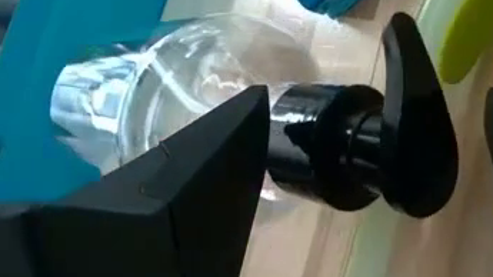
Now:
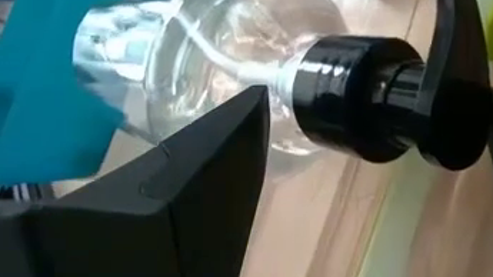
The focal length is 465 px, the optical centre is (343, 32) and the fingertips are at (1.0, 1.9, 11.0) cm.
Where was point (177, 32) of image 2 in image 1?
[151, 83]
